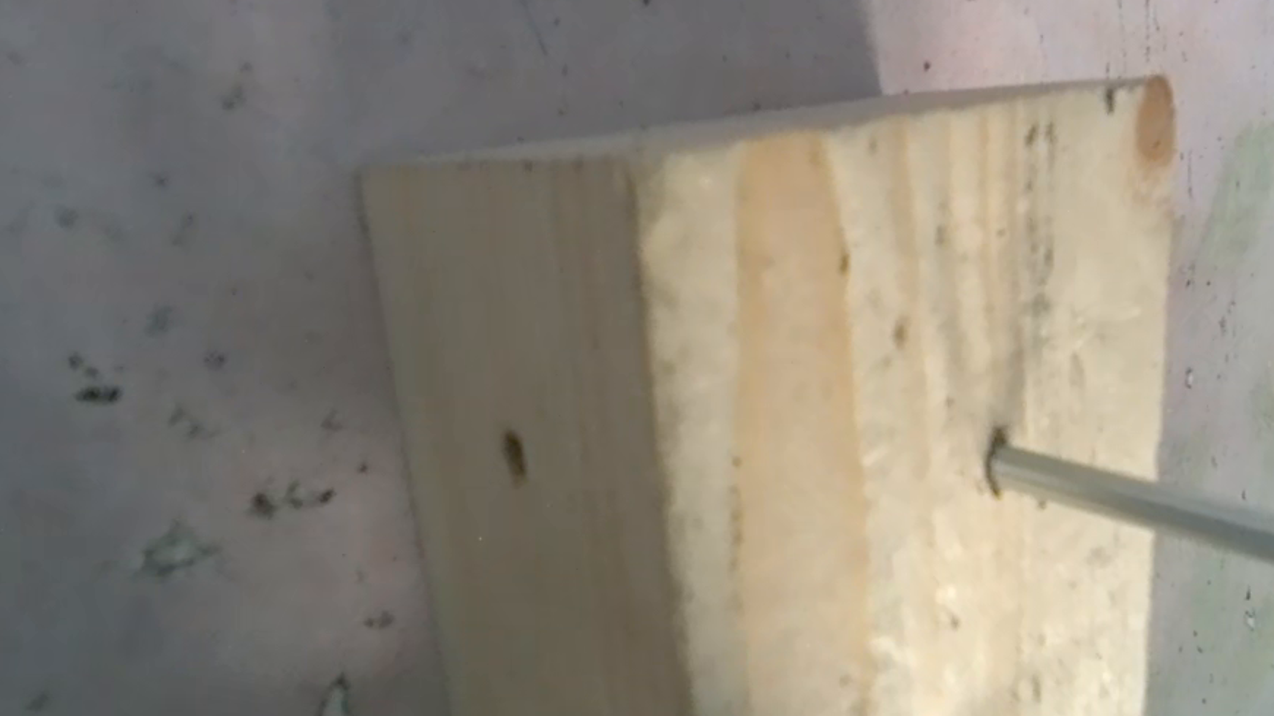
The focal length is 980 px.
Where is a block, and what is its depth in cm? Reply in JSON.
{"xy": [777, 523], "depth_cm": 7.5}
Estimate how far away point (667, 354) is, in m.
0.07
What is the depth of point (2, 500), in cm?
7.3
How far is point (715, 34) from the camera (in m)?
0.11
